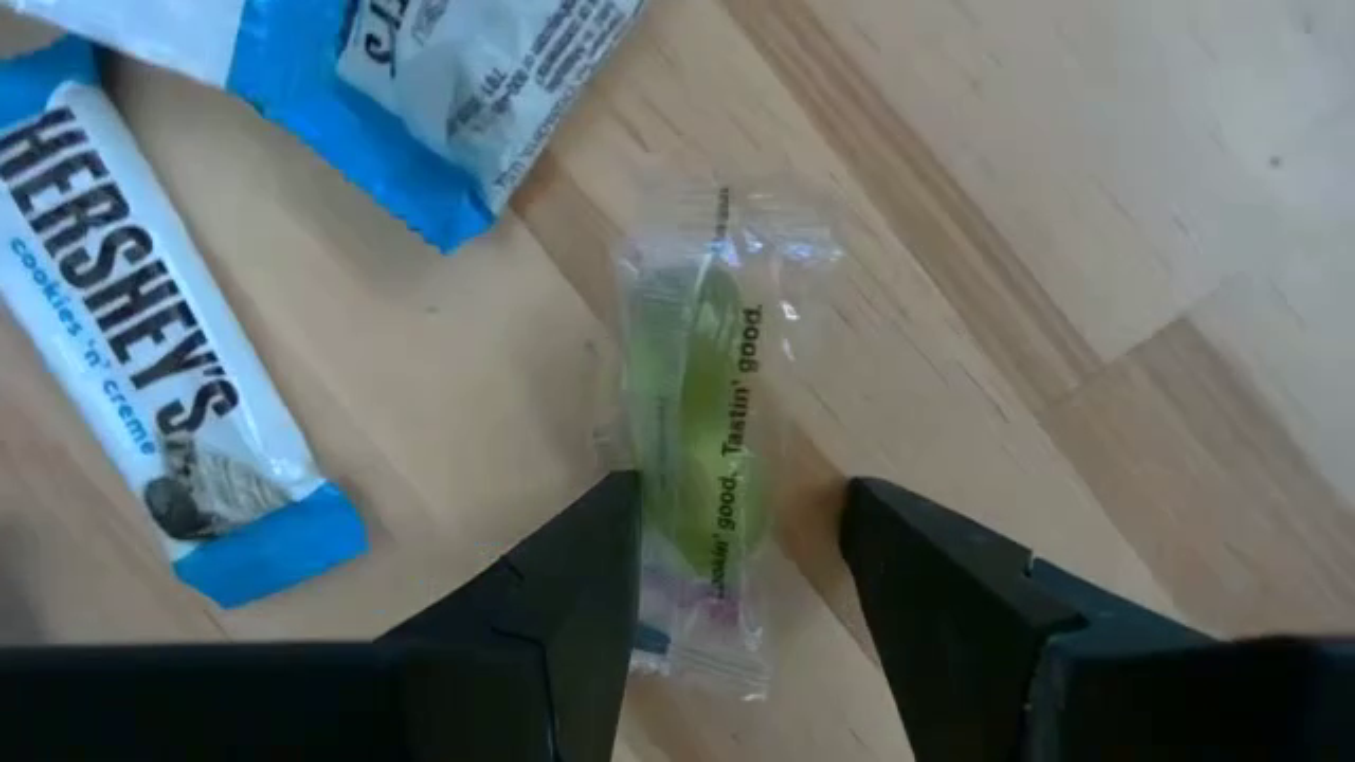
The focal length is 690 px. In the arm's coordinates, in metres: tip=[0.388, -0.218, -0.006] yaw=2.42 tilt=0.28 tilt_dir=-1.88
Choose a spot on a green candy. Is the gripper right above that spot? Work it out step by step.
Green candy: pixel (699, 458)
Spot straight below the gripper: (759, 498)
Error right in the picture ~ -0.009 m
Error up in the picture ~ 0.008 m
Picture right, in the arm's axes = (cos(yaw), sin(yaw)) = (cos(2.42), sin(2.42)) = (-0.751, 0.661)
Picture up, in the arm's axes = (-sin(yaw), cos(yaw)) = (-0.661, -0.751)
Move = error right * picture right + error up * picture up = -0.009 * (-0.751, 0.661) + 0.008 * (-0.661, -0.751) = (0.001, -0.012) m
Target = tip + move = (0.388, -0.218) + (0.001, -0.012) = (0.389, -0.230) m
Distance to move = sqrt(0.001**2 + (-0.012)**2) = 0.012 m
Lined up (within 0.02 m)? 0.012 < 0.02, so yes
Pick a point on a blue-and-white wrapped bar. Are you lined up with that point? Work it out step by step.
Blue-and-white wrapped bar: pixel (458, 77)
Spot straight below the gripper: (759, 498)
Error right in the picture ~ -0.039 m
Error up in the picture ~ 0.059 m
Picture right, in the arm's axes = (cos(yaw), sin(yaw)) = (cos(2.42), sin(2.42)) = (-0.751, 0.661)
Picture up, in the arm's axes = (-sin(yaw), cos(yaw)) = (-0.661, -0.751)
Move = error right * picture right + error up * picture up = -0.039 * (-0.751, 0.661) + 0.059 * (-0.661, -0.751) = (-0.010, -0.070) m
Target = tip + move = (0.388, -0.218) + (-0.010, -0.070) = (0.378, -0.288) m
Distance to move = sqrt((-0.010)**2 + (-0.070)**2) = 0.071 m
Lined up (within 0.02 m)? 0.071 >= 0.02, so no
